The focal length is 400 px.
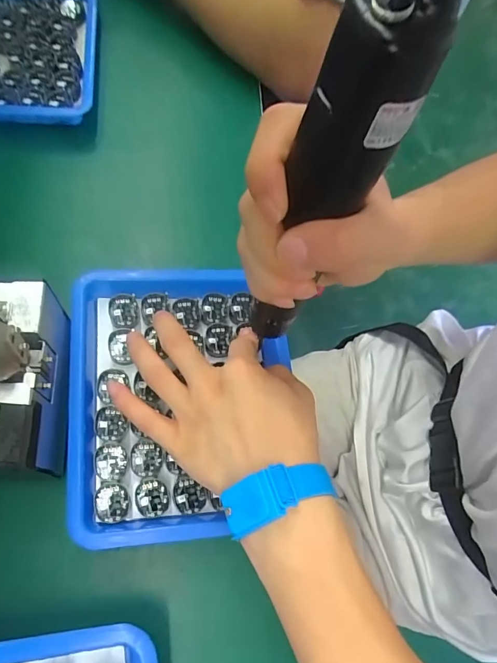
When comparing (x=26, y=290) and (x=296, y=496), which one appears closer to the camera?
(x=296, y=496)

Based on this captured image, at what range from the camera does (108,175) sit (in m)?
0.414

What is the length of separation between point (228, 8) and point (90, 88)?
0.167m

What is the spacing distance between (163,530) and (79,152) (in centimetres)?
37.3

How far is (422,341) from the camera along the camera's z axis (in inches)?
17.01

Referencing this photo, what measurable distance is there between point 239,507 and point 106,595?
0.511 feet

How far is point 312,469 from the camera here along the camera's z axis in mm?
225

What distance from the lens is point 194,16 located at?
524 mm

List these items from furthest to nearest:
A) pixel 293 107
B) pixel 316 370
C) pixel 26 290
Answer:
pixel 316 370 > pixel 26 290 > pixel 293 107

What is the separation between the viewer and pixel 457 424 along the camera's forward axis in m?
0.326

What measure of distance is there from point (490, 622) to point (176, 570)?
0.937 feet

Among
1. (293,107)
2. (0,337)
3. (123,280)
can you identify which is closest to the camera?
(293,107)

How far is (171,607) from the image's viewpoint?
0.279m

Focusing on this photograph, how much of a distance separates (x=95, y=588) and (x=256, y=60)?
549 millimetres

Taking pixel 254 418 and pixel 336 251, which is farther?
pixel 254 418

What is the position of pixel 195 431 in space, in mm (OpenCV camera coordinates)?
(-34, 66, 250)

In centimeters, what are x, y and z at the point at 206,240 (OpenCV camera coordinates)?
(-4.6, -9.1, 43.8)

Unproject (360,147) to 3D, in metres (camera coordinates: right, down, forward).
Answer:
(0.043, -0.070, 0.173)

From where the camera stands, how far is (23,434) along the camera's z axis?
0.222 metres

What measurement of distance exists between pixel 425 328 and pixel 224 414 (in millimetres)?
289

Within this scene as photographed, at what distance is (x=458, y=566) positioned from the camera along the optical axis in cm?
34.1

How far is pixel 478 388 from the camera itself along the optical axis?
305mm

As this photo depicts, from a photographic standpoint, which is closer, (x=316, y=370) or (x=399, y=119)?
(x=399, y=119)
